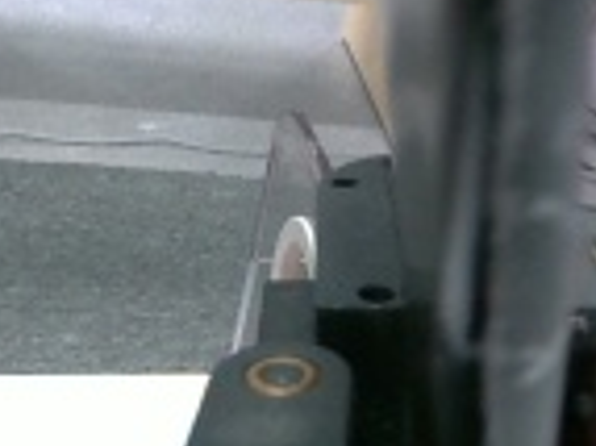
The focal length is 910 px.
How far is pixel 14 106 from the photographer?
168.8cm

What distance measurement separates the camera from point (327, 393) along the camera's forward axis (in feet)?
0.244

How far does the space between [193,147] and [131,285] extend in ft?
1.344

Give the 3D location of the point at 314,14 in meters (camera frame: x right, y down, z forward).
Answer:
(0.046, -0.541, 2.319)

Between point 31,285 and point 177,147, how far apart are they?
45.7 centimetres

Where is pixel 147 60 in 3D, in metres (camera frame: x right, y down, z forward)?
(-0.317, -0.348, 1.931)

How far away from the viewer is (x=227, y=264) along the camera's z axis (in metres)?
1.458

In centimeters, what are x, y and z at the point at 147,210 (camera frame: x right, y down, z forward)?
(-24.7, -2.3, 152.4)

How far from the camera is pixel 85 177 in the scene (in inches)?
61.27

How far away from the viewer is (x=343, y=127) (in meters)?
1.871

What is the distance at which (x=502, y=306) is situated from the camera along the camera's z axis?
0.204 feet

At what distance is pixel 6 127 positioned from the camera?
1625 mm

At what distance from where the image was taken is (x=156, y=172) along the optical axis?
161.5 centimetres

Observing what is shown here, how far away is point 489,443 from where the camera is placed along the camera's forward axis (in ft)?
0.223
